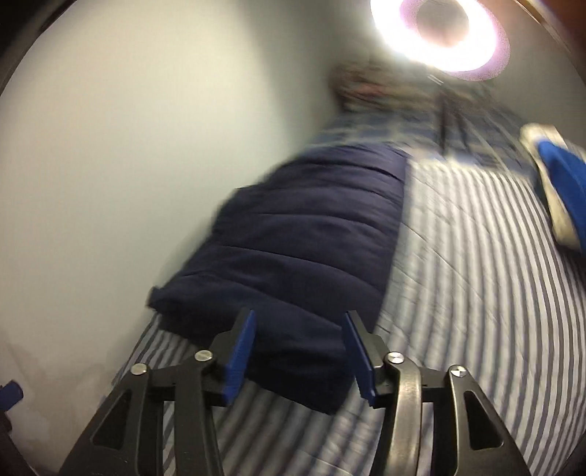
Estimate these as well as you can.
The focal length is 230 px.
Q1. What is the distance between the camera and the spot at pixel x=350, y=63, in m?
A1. In camera coordinates, the spot at pixel x=350, y=63 has a depth of 0.708 meters.

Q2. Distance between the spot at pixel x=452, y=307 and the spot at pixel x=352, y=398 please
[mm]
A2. Taking depth into account, the spot at pixel x=452, y=307 and the spot at pixel x=352, y=398 are 132 millimeters apart.

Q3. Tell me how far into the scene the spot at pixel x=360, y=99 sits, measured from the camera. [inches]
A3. The spot at pixel x=360, y=99 sits 30.5 inches from the camera.

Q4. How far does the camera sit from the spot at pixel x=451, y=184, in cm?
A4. The z-distance from the camera to the spot at pixel x=451, y=184 is 30.1 centimeters.

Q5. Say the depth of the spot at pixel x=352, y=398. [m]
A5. The distance from the camera to the spot at pixel x=352, y=398 is 0.154 meters.

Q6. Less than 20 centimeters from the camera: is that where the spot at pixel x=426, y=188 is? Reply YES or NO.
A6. NO

